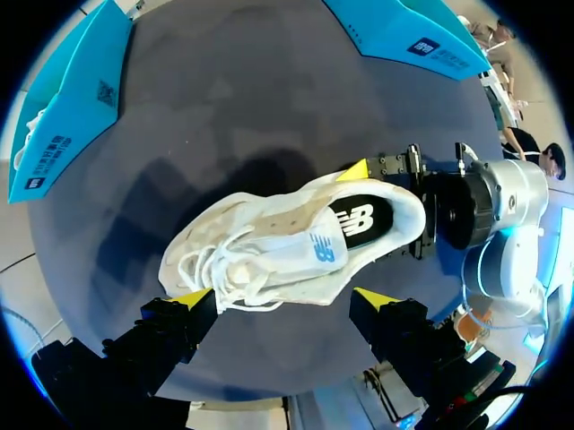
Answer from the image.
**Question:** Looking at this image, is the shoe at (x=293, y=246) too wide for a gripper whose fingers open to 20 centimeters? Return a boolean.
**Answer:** false

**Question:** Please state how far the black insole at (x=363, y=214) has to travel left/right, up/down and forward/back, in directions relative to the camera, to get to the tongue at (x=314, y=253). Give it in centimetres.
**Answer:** left by 6.4 / down by 3.1 / back by 5.6

